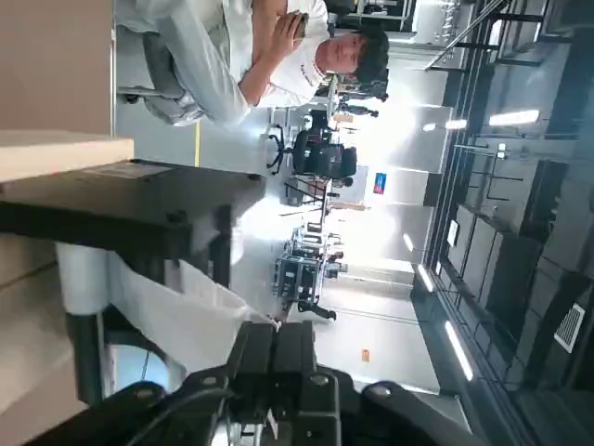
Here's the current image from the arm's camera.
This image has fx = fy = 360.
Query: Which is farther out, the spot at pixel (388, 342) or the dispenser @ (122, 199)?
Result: The spot at pixel (388, 342), by depth.
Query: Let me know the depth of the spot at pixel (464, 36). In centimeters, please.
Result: Its depth is about 584.9 centimeters.
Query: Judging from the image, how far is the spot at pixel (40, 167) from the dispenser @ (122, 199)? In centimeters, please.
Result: About 9.2 centimeters.
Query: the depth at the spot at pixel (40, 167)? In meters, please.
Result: I'd say 0.272 meters.
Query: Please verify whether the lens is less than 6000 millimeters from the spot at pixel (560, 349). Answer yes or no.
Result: Yes
